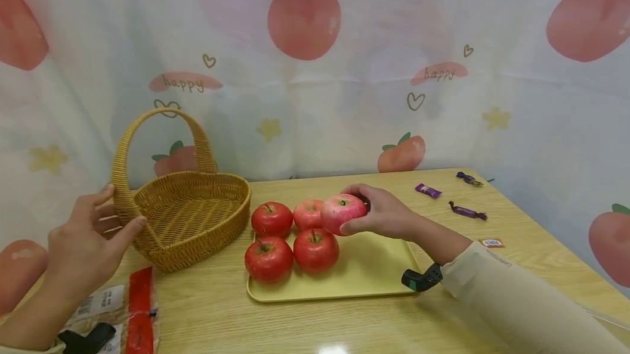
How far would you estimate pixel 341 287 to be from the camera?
485mm

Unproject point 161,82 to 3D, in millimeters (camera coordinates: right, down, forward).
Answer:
(-330, -228, 586)

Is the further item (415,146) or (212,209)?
(415,146)

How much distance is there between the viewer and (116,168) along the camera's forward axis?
38.1 centimetres

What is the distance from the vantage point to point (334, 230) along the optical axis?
1.515ft

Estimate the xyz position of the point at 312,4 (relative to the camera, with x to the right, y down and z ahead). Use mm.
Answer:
(-5, -378, 533)

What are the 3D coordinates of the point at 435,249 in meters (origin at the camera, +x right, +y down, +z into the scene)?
(0.171, 0.113, 0.401)

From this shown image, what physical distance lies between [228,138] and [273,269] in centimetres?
37.6

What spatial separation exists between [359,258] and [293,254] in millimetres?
128

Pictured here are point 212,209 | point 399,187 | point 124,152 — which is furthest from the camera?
point 399,187

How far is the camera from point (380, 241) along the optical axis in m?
0.558

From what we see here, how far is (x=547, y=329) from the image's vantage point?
319mm

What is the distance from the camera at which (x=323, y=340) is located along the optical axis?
1.336ft

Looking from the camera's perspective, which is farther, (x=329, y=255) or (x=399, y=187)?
(x=399, y=187)

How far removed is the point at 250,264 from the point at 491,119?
0.703 metres

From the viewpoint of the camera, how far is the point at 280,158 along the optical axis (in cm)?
73.9

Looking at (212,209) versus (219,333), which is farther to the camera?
(212,209)

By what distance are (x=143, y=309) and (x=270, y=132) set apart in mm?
452

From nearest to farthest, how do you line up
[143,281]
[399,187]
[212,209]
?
[143,281] → [212,209] → [399,187]

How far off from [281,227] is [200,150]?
10.47 inches

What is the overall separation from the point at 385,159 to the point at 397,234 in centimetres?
39.6

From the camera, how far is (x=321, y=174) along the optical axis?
0.797m

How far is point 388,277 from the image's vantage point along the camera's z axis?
50.4 centimetres
